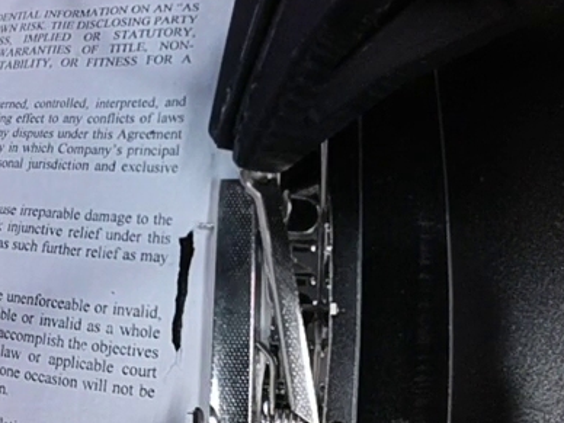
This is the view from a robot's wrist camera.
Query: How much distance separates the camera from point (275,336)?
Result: Point (275,336) sits about 10.1 centimeters away.
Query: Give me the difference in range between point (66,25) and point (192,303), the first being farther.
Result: It's 2.2 centimeters deeper.
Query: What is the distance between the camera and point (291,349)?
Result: About 9.8 centimeters from the camera.
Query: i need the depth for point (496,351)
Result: It's roughly 10.3 centimeters from the lens.
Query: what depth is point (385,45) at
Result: I'd say 9.0 centimeters.
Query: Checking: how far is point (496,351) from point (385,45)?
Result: It's about 7.0 centimeters.
